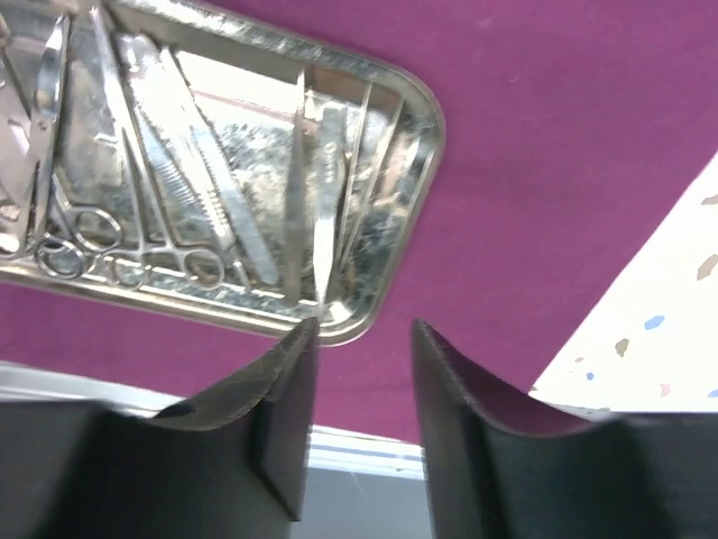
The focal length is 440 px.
<question>Quick sanity check: pixel <224, 387> more than 20 cm out from the camera? Return a boolean.</question>
<answer>False</answer>
<question>Distance from camera to pixel <571, 211>: does it exceed 50 cm? Return a boolean.</question>
<answer>False</answer>
<question>what is distance of pixel <439, 491> to the camera
Answer in cm.</question>
<answer>9.2 cm</answer>
